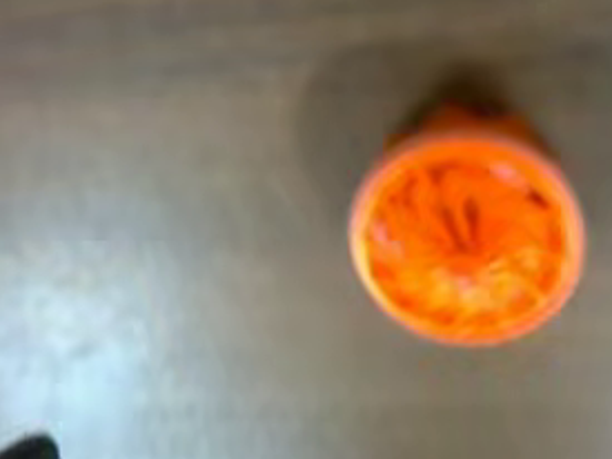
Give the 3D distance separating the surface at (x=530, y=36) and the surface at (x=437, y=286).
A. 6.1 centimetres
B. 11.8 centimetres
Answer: A
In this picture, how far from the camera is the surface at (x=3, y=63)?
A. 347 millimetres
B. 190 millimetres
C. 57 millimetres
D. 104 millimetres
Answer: B
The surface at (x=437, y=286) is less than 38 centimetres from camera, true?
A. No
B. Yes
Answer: B
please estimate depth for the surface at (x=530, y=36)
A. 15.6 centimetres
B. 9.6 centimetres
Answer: A
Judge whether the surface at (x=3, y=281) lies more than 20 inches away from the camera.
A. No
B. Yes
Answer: A
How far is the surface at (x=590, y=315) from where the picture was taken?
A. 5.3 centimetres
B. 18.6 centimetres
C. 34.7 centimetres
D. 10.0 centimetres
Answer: B
